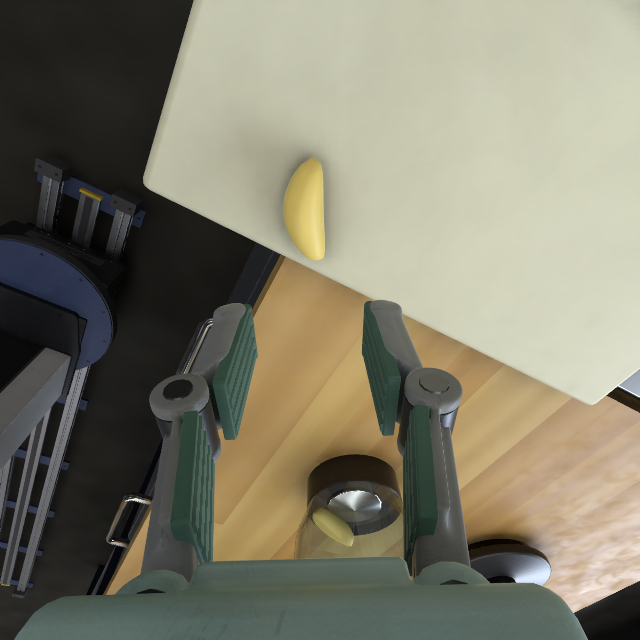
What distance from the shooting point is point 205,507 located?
0.087m

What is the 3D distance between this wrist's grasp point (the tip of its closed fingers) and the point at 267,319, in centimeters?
18.0

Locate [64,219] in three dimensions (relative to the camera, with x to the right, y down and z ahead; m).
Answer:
(-0.788, -0.310, 1.167)

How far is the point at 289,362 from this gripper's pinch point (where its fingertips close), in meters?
0.203

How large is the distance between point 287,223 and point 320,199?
0.076 feet

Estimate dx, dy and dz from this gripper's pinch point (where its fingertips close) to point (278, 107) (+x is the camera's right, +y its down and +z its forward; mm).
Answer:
(-18, -123, 65)

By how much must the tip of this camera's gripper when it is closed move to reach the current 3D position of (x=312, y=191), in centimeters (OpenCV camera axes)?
(0.0, -8.1, 7.1)

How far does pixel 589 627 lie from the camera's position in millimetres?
2931

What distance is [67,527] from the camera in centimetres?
207.5

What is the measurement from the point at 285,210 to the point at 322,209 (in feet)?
0.071

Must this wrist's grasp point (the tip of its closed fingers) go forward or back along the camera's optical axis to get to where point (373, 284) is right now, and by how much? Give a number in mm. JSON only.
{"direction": "forward", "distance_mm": 122}

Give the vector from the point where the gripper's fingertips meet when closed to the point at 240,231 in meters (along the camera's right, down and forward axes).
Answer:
(-0.046, -0.066, 0.101)

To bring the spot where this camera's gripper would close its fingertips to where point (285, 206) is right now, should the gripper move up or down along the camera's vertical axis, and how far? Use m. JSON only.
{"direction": "up", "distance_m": 0.076}

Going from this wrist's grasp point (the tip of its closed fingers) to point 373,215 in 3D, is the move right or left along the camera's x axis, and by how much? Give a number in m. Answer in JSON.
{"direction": "right", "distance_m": 0.037}

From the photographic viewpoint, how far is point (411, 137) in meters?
0.209

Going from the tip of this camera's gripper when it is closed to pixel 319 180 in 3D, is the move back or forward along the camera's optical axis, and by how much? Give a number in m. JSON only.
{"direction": "forward", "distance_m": 0.072}

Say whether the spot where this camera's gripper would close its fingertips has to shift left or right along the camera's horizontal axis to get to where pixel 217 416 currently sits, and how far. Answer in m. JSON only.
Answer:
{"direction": "left", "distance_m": 0.028}

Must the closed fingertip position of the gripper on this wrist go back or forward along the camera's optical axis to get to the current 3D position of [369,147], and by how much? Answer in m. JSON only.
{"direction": "forward", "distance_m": 0.076}

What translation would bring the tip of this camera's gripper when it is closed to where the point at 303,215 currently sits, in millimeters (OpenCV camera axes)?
(-5, -69, 76)

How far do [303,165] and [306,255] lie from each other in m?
0.052
